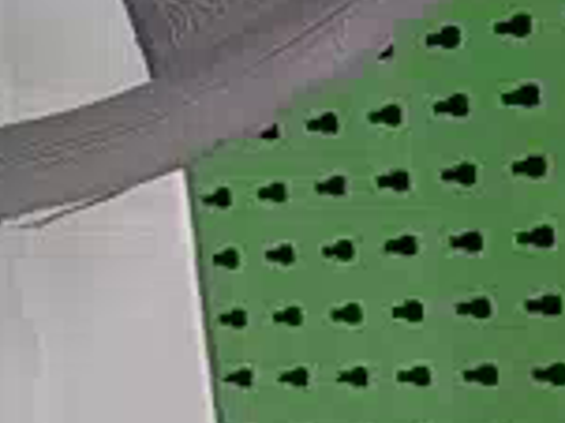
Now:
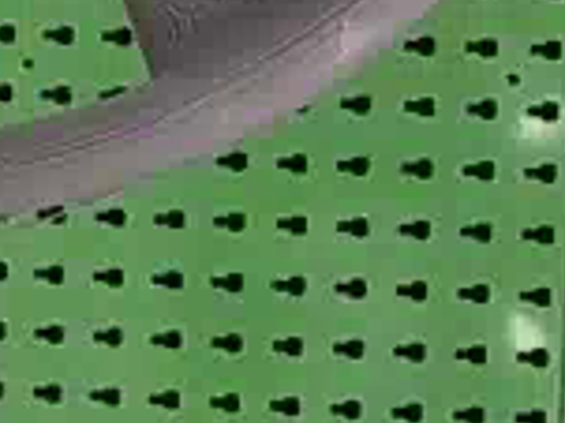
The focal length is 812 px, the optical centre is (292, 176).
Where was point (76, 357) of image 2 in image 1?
[318, 339]
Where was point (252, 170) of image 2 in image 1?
[474, 112]
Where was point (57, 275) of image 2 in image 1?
[288, 254]
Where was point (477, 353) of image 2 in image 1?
out of view
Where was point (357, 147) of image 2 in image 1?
out of view
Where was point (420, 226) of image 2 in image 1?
out of view
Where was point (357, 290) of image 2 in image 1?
out of view
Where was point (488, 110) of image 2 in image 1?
out of view
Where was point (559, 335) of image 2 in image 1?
out of view
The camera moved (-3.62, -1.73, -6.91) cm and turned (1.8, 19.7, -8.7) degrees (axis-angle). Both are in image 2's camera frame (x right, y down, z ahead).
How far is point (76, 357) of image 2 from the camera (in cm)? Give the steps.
Match in image 1: (318, 339)
Lens distortion: small
Without the rotation = (318, 339) rotated by (-1.8, -19.7, 8.7) degrees = (1, 356)
Parallax in x = 1 − 76 = -75 px
Pixels from centre = 1 − 292 = -291 px
Depth = (focal length × move right − pixels from centre × move ahead) / parallax = (812 × (-3.62) − (-291) × (-6.91)) / (-75) = (-2939.44 − 2010.81) / (-75) = -4950.25 / (-75) = 66.0 cm
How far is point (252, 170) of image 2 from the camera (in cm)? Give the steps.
Match in image 1: (474, 112)
Lens distortion: small
Without the rotation = (474, 112) rotated by (-1.8, -19.7, 8.7) degrees = (198, 145)
Parallax in x = 198 − 252 = -54 px
Pixels from centre = 198 − 292 = -94 px
Depth = (focal length × move right − pixels from centre × move ahead) / parallax = (812 × (-3.62) − (-94) × (-6.91)) / (-54) = (-2939.44 − 649.54) / (-54) = -3588.98 / (-54) = 66.5 cm
